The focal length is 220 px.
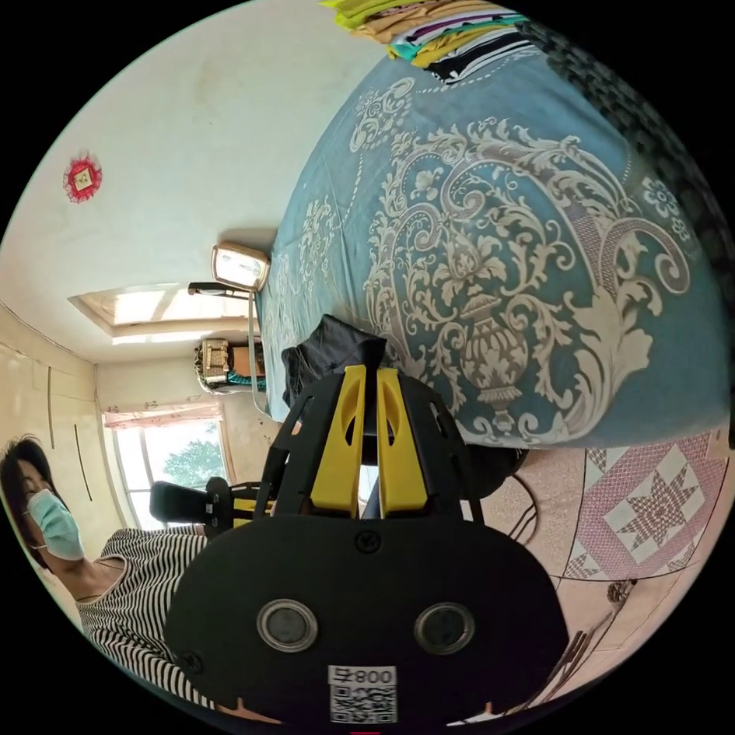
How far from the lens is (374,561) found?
0.127ft

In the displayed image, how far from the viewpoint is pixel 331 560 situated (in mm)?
39

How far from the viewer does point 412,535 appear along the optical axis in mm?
44

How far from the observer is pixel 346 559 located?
39mm

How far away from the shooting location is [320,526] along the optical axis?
0.05 m

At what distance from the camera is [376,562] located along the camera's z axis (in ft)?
0.13
